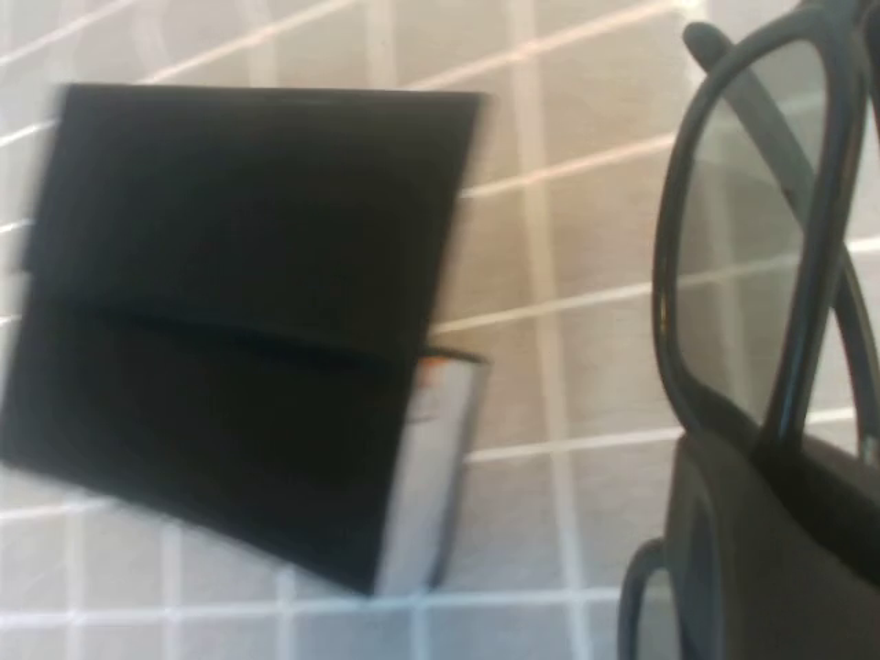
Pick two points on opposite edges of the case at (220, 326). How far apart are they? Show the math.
Physical span ≈ 13.1 cm
Opposite edges: (178, 517), (272, 90)
Span in pixels = √((272 - 178)² + (517 - 90)²) = 437 px
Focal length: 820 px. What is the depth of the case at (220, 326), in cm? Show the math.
Distance from the camera = focal length × physical span / span in pixels = 820 × 13.1 / 437 = 24.6 cm
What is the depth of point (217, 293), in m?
0.248
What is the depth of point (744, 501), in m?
0.095
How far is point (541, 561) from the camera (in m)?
0.227
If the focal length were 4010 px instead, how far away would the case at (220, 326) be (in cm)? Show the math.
Distance from the camera = focal length × physical span / span in pixels = 4010 × 13.1 / 437 = 120.2 cm
